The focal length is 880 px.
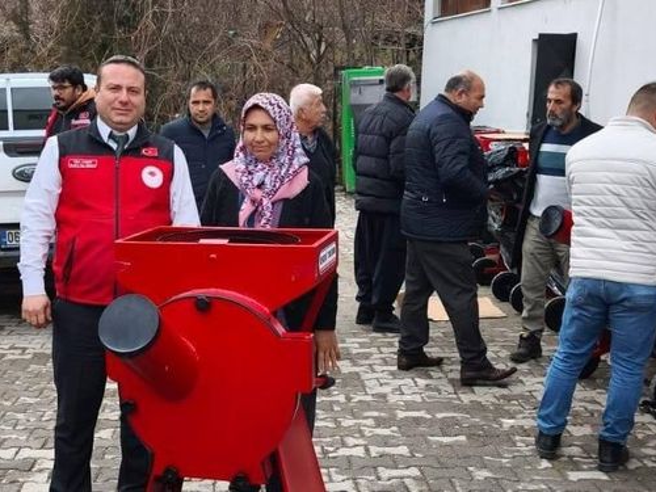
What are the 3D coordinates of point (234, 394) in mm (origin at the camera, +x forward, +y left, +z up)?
(2346, 250, -394)

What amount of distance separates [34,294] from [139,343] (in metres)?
1.18

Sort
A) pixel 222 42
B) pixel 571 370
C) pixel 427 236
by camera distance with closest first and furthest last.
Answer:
pixel 571 370
pixel 427 236
pixel 222 42

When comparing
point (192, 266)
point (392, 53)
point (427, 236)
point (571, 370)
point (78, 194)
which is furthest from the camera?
point (392, 53)

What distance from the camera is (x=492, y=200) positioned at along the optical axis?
771cm

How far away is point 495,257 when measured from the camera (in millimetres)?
8671

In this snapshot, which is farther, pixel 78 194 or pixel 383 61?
pixel 383 61

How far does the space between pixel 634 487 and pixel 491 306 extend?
3.62 metres

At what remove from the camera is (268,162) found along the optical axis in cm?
330

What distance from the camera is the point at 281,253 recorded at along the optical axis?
93.0 inches

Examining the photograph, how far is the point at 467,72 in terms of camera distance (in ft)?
17.7

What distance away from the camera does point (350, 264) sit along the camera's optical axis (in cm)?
949

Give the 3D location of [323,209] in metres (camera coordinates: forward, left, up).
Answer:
(3.40, 0.02, 0.14)

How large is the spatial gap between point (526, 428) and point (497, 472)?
675 mm

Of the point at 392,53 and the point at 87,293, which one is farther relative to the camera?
the point at 392,53

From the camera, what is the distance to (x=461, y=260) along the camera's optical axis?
5.45 metres

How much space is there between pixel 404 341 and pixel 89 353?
2997 mm

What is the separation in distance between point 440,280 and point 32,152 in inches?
130

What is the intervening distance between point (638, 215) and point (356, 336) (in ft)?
10.0

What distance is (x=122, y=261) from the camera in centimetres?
245

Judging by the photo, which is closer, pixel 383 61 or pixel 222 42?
pixel 222 42

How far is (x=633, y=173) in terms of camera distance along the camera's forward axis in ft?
13.2

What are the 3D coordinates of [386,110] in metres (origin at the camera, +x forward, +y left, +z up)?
(6.51, -0.43, 0.99)
